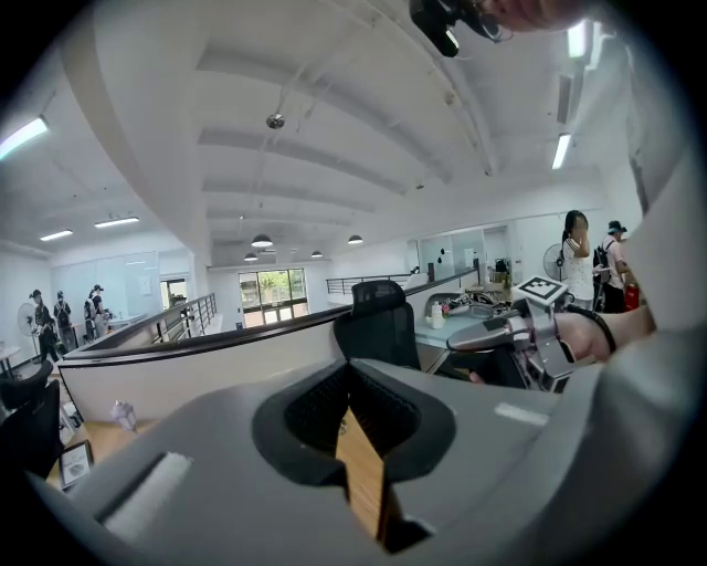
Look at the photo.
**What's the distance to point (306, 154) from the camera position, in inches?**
About 117.7 in.

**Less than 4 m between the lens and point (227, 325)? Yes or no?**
No.

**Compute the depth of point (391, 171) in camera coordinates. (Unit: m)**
About 4.015 m.

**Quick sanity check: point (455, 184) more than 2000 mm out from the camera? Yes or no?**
Yes.

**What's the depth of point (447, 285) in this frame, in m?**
About 1.939 m.

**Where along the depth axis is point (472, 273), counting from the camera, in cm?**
About 308.3 cm.

